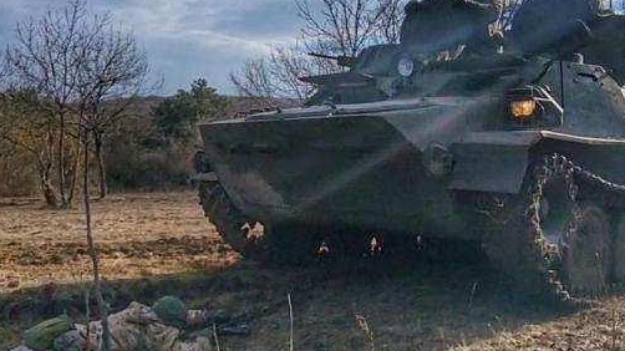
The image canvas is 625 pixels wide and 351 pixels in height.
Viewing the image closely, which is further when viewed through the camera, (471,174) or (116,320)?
(471,174)

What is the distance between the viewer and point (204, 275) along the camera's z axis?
23.9ft

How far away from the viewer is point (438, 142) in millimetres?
5157

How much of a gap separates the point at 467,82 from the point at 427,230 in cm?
118

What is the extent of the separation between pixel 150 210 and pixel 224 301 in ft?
34.4

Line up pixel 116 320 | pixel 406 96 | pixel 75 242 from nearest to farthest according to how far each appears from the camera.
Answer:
pixel 116 320 → pixel 406 96 → pixel 75 242

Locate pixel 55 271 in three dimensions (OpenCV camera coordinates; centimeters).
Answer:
(-242, 91, 763)

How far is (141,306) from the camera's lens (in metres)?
4.58

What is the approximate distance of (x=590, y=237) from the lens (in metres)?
6.17

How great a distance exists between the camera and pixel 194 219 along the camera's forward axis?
13.7m

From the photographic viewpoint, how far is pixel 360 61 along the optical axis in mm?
7436

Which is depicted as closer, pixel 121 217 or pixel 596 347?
pixel 596 347

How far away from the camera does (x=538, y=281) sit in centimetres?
537

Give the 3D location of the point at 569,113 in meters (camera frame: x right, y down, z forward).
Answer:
(1.87, -0.45, 5.96)

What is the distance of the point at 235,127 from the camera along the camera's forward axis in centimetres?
602

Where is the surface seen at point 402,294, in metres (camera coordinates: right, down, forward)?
(0.69, 0.91, 6.25)

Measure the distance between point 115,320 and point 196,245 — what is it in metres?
5.35

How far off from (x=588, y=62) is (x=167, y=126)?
2411 centimetres

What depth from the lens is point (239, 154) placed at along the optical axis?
246 inches

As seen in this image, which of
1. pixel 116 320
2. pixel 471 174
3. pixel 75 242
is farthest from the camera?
pixel 75 242

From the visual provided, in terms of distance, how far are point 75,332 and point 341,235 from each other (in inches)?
157

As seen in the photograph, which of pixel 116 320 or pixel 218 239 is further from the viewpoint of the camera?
pixel 218 239

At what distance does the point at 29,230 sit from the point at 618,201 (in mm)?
8420
